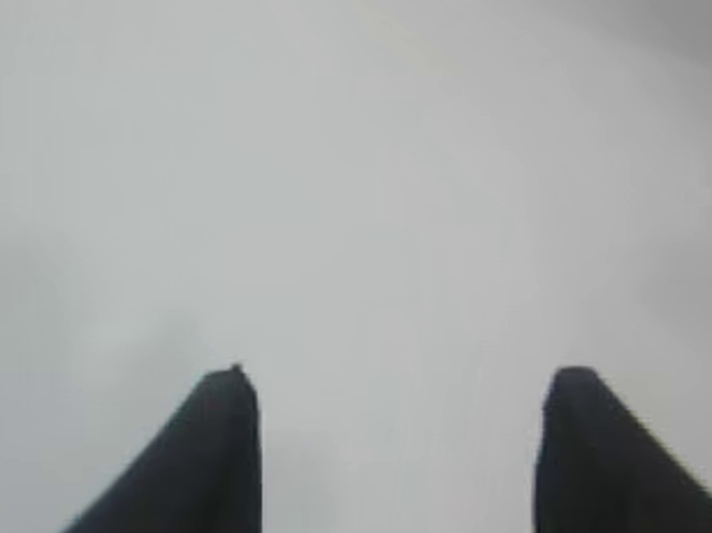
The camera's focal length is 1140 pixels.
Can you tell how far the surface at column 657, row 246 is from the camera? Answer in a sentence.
The distance between the lens and the surface at column 657, row 246 is 39.6 centimeters.
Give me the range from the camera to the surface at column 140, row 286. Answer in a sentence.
Relative to the camera, the surface at column 140, row 286 sits at a depth of 41.0 centimeters.
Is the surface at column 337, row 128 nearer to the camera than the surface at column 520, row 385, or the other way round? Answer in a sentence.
Comparing the surface at column 520, row 385 with the surface at column 337, row 128, the nearer to the camera is the surface at column 520, row 385.
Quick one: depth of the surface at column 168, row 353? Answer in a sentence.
The camera depth at the surface at column 168, row 353 is 39.6 centimeters.
